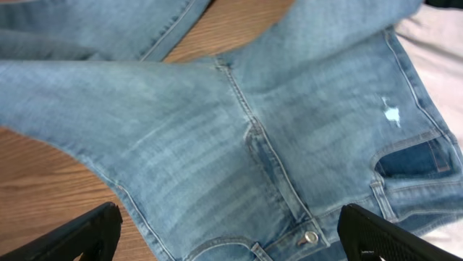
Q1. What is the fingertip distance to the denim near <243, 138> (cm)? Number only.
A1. 23

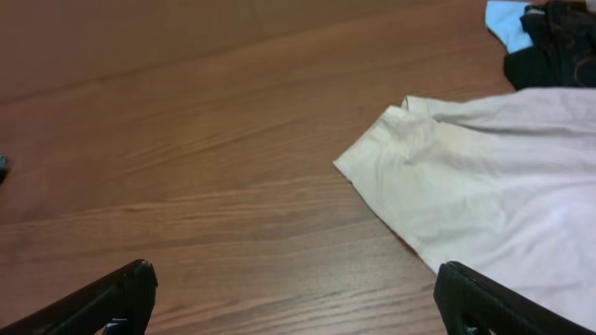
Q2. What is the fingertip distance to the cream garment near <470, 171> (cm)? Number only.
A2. 36

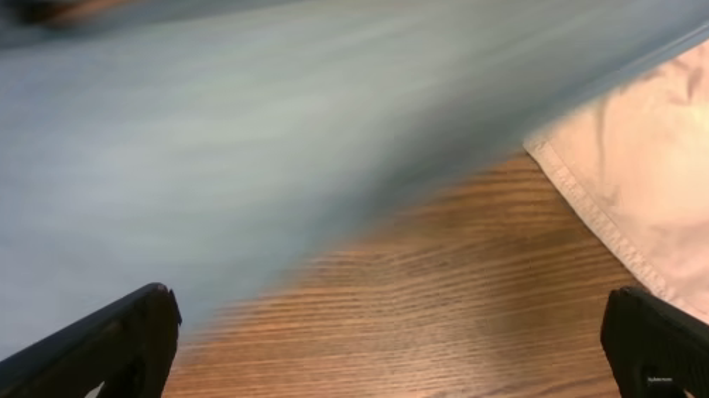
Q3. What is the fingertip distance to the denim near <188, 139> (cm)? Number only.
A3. 22

